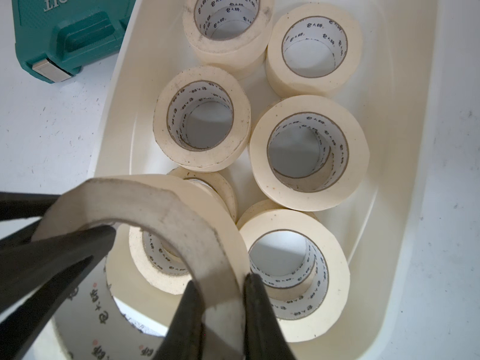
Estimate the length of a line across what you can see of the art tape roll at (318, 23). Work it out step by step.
True size: about 11.6 cm
Opposite edges: (267, 51), (361, 48)
Size in the image = sqrt((361 - 267)^2 + (51 - 48)^2) = 94 px
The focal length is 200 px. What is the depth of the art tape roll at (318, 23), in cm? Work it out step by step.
Distance = focal length * true size / size in the image = 200 * 11.6 / 94 = 24.7 cm
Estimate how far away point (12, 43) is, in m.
0.395
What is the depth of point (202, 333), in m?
0.076
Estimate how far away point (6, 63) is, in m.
0.390
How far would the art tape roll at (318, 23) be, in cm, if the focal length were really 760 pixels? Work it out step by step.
Distance = focal length * true size / size in the image = 760 * 11.6 / 94 = 93.8 cm
